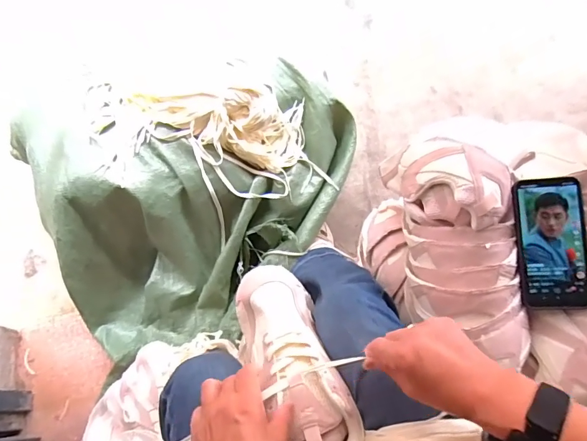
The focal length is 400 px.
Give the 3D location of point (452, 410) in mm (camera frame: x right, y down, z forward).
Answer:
(134, 159, 337)

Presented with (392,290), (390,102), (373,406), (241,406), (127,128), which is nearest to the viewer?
(241,406)

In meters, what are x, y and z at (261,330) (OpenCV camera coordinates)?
(-0.038, 0.127, 0.466)

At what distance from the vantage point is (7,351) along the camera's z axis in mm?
841

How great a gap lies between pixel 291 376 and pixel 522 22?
65.21 inches

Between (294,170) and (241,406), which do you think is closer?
(241,406)

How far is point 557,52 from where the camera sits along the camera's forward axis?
4.706 ft

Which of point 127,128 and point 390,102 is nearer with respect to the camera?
point 127,128

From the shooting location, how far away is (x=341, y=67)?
4.175 feet

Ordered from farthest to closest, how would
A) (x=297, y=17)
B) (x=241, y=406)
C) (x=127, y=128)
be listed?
(x=297, y=17), (x=127, y=128), (x=241, y=406)

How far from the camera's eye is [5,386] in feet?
2.67

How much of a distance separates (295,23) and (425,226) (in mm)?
1109

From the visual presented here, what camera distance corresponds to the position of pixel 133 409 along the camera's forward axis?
70.9 cm

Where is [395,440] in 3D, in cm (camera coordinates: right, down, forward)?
(10.0, 21.5, 39.2)

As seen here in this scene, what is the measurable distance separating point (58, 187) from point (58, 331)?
1.150 ft

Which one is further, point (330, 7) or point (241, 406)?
point (330, 7)

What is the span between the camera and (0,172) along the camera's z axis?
1.81 meters

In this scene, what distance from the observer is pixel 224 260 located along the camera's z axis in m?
0.81

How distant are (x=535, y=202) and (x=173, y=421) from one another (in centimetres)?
51.2

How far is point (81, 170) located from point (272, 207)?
37.0 centimetres

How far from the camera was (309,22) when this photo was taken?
55.06 inches

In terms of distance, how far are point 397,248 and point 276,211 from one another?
0.27 m

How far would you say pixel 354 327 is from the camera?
455 millimetres
